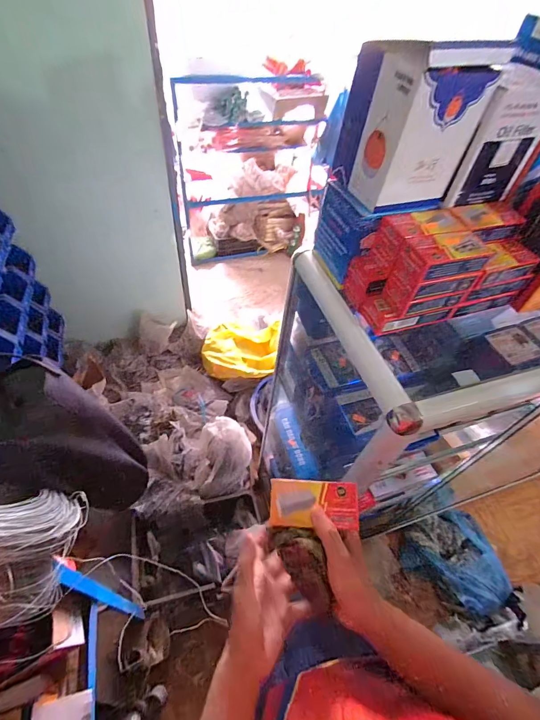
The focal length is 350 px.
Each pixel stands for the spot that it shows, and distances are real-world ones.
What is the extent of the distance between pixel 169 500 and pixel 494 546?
144.4 centimetres

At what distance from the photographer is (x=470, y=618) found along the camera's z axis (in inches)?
51.73

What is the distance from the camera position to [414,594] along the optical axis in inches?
55.75

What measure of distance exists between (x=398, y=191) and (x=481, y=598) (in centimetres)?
155.1

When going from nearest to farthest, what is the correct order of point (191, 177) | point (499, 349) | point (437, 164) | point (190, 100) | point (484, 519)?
point (437, 164) < point (499, 349) < point (484, 519) < point (190, 100) < point (191, 177)

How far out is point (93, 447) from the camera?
17.28 inches

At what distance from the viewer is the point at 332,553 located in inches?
16.35

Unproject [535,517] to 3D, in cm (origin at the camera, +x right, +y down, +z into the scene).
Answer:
(122.0, 72.6, 162.6)

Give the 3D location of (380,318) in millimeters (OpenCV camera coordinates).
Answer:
(165, -62, 529)

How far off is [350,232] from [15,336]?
1119mm

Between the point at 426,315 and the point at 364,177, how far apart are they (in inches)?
8.68

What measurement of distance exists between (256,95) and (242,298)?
117.4cm

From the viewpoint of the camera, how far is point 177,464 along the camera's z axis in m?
1.37

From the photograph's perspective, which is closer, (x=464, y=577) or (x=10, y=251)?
(x=10, y=251)

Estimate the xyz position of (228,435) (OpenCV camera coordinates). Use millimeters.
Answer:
(-158, 289, 1360)

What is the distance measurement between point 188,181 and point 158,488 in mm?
2102

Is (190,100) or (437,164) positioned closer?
(437,164)

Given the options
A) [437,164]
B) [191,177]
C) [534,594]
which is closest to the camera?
[437,164]

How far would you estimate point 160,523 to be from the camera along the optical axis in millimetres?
1254

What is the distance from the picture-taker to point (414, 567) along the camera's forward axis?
1441 millimetres

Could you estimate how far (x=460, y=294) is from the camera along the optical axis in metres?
0.52

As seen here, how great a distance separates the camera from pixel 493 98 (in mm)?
432

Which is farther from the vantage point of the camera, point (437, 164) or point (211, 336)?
point (211, 336)
